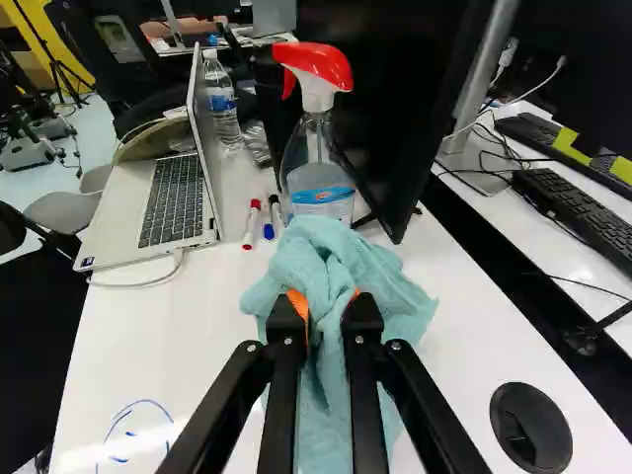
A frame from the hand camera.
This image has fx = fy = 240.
d(point (57,133), the soft blue-green towel at (334,253)): 134.3 in
the soft blue-green towel at (334,253) depth value: 6.0 in
the shiny white counter at (198,337) range from camera: 12.4 in
est. distance point (407,32) to the shiny white counter at (198,337): 16.7 in
point-to-point distance point (542,252)–point (343,278): 17.5 in
point (426,276)–point (589,99) distance: 15.6 in
range to point (260,105): 14.5 in
measured depth of point (542,252): 15.8 in
